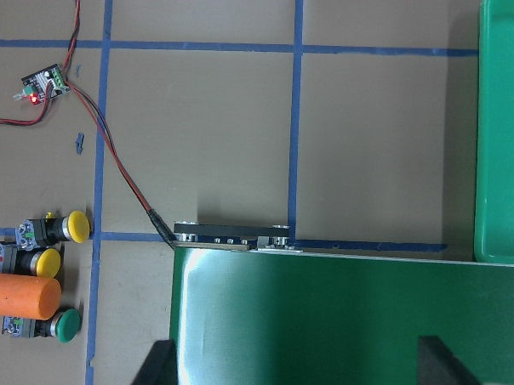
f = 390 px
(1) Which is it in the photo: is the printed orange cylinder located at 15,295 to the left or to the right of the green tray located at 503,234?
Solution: Left.
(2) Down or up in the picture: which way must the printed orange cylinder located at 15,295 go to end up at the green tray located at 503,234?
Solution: Up.
